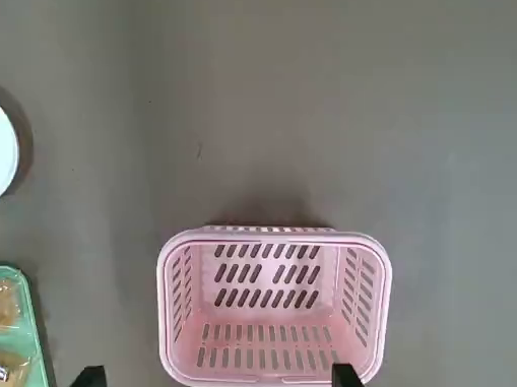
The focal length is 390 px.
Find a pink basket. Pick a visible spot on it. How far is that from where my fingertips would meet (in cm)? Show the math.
Where the fingertips would meet: at (222, 367), depth ≈ 15.6 cm
Pink basket: at (264, 306), depth ≈ 63.0 cm
Ahead = object depth − fingertip depth = 63.0 − 15.6 = 47.4 cm
Right of the fingertips ≈ 4.1 cm
Down from the fingertips ≈ 6.8 cm
Total distance = √(ahead² + right² + down²) = √(47.4² + 4.1² + 6.8²) = 48.1 cm
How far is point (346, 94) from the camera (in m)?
0.553
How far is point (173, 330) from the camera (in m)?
0.500
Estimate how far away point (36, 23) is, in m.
0.542
